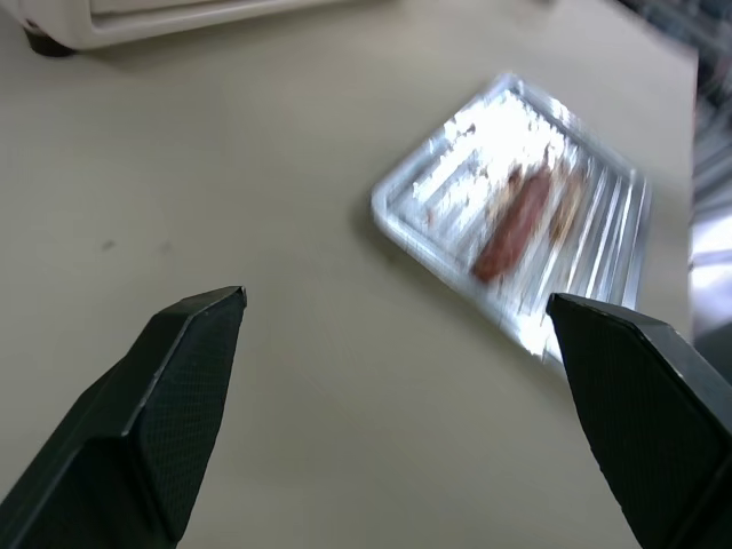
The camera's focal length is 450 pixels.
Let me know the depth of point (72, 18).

6.7 inches

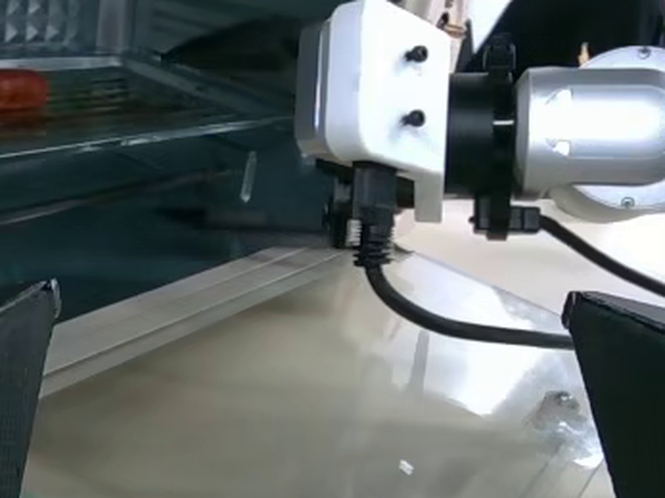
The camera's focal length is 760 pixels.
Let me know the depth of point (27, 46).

17.1 inches

